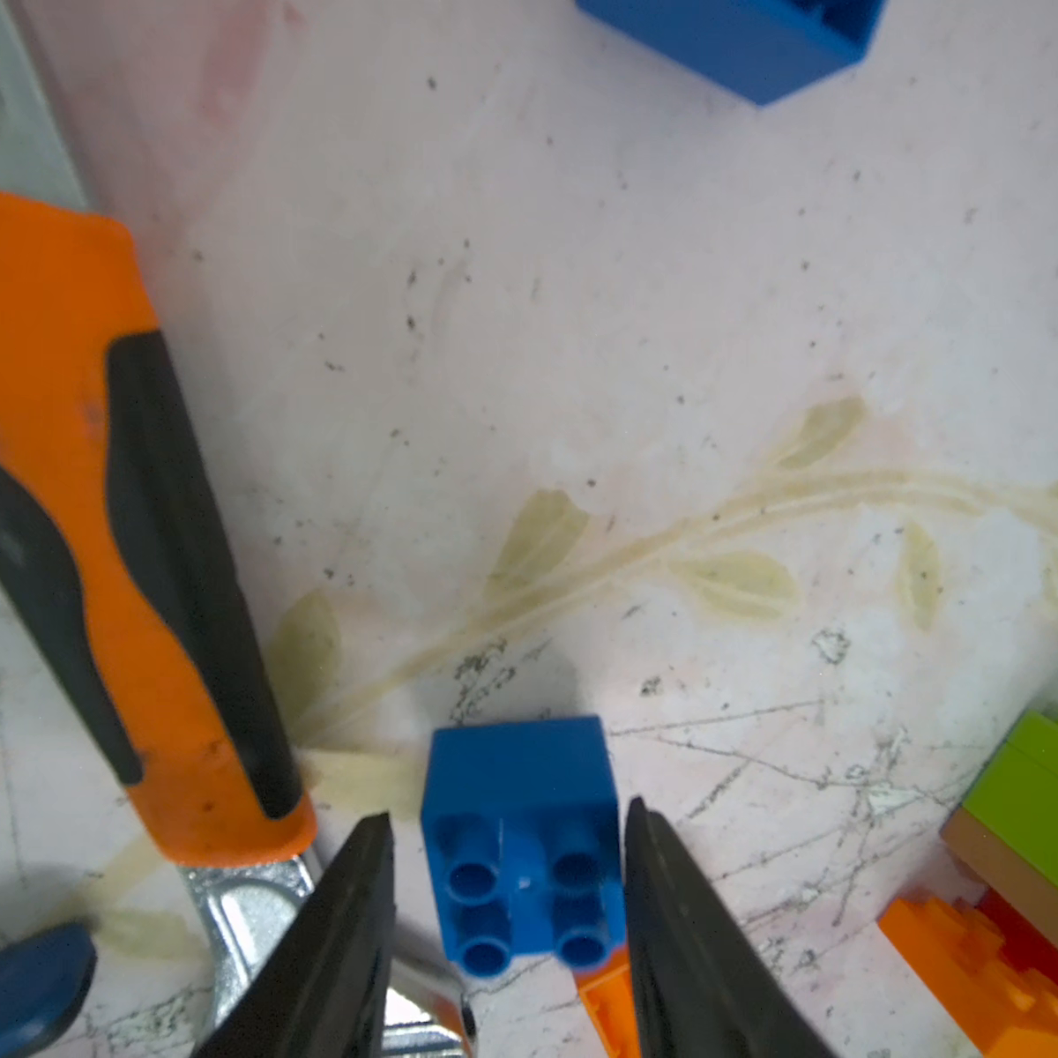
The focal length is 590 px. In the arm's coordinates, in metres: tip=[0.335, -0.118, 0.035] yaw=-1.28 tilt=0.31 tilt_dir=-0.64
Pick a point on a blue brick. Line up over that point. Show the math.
Blue brick: pixel (519, 795)
Going straight down, the gripper lands at: (511, 850)
Gap right in the picture ≈ 0.001 m
Gap up in the picture ≈ 0.008 m
Picture right, in the arm's axes = (cos(yaw), sin(yaw)) = (cos(-1.28), sin(-1.28)) = (0.287, -0.958)
Picture up, in the arm's axes = (-sin(yaw), cos(yaw)) = (0.958, 0.287)
Move = gap right · picture right + gap up · picture up = 0.001 · (0.287, -0.958) + 0.008 · (0.958, 0.287) = (0.008, 0.001) m
New position = tip + move = (0.335, -0.118) + (0.008, 0.001) = (0.343, -0.117) m
Length of the move = √(0.008² + 0.001²) = 0.008 m
Lined up to begin with (within 0.02 m)? 0.008 < 0.02, so yes
